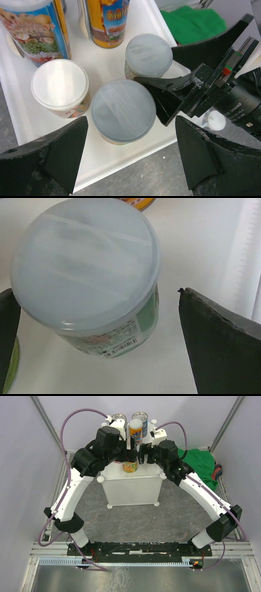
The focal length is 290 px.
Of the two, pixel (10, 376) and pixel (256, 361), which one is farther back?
Pixel (10, 376).

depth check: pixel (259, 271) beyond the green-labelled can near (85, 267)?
Yep.

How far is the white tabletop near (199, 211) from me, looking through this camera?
About 8.1 inches.

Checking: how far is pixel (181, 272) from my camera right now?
About 7.5 inches.

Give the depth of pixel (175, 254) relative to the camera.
About 7.7 inches.

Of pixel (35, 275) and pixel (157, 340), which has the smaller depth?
Pixel (35, 275).

